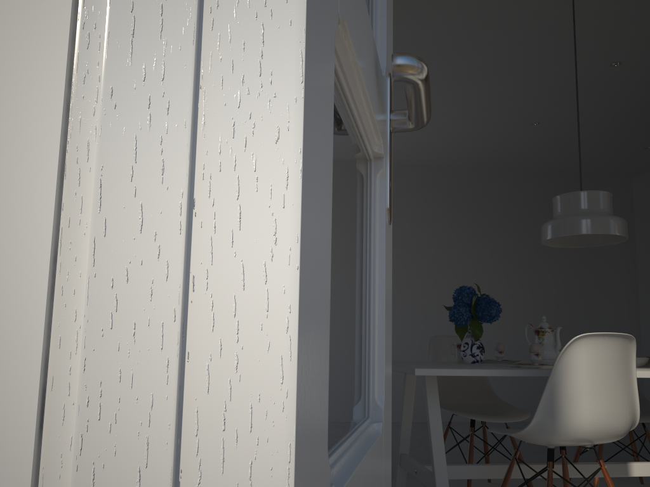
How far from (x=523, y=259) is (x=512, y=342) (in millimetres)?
874

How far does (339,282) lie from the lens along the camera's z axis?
217 inches

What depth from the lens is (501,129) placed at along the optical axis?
4.78 meters

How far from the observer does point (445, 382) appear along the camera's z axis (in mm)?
3088

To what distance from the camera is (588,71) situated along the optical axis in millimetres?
3760

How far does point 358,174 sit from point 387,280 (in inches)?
5.8

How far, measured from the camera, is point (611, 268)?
5941mm

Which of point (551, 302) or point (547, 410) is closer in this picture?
point (547, 410)

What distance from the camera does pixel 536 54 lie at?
3.55 m

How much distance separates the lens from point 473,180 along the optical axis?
585 cm

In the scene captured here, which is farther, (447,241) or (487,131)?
(447,241)

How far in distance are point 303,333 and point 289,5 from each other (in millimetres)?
165

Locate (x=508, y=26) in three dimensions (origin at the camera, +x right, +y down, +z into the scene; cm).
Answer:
(105, -138, 324)

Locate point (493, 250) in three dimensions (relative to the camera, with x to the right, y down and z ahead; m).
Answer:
(1.73, -0.16, 5.78)

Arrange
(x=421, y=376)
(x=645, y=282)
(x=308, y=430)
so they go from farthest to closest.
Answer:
(x=645, y=282), (x=421, y=376), (x=308, y=430)

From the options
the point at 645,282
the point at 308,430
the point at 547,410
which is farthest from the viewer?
the point at 645,282

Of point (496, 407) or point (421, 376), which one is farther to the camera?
point (421, 376)

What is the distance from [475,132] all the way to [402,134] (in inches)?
24.6

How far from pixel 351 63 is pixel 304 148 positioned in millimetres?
231

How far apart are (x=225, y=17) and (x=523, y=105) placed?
4552mm

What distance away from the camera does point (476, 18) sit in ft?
10.4

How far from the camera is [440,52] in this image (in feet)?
11.6

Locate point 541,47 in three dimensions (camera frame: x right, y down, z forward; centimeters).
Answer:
(133, -134, 346)
